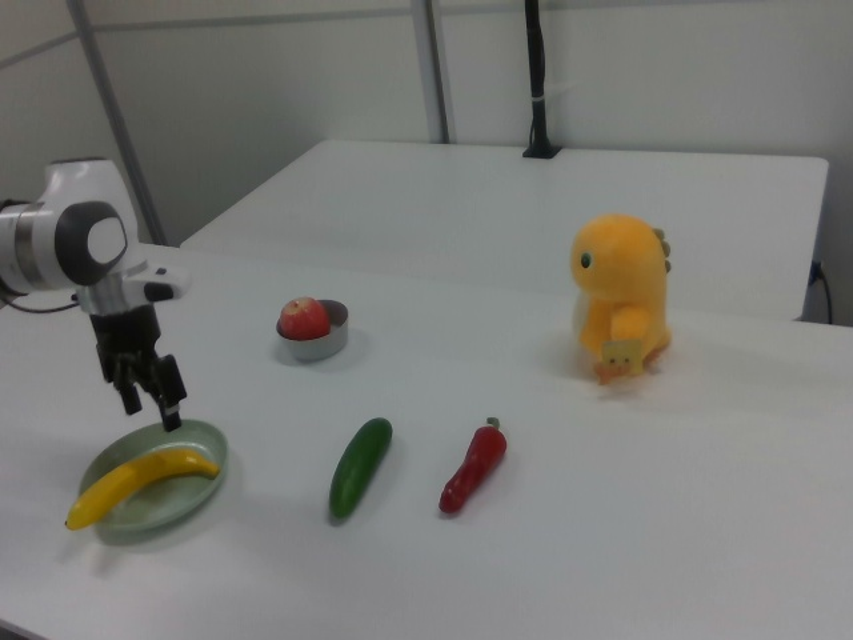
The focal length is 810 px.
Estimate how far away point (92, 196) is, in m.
0.89
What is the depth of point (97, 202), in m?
0.89
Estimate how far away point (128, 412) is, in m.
1.08
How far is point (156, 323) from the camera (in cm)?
101.0
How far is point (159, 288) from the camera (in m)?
0.96
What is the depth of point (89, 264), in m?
0.85
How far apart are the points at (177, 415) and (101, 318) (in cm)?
15.2
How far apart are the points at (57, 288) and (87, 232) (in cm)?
7.4
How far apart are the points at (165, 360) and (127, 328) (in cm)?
5.9
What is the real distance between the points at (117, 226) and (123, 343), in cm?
15.6
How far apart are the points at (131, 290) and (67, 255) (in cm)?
12.4
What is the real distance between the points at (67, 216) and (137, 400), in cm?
32.8
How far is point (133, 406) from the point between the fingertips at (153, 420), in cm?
4.5
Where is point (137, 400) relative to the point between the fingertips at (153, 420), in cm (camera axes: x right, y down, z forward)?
-3.0, -2.4, 2.6
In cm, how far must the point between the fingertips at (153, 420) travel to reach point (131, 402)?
4.7
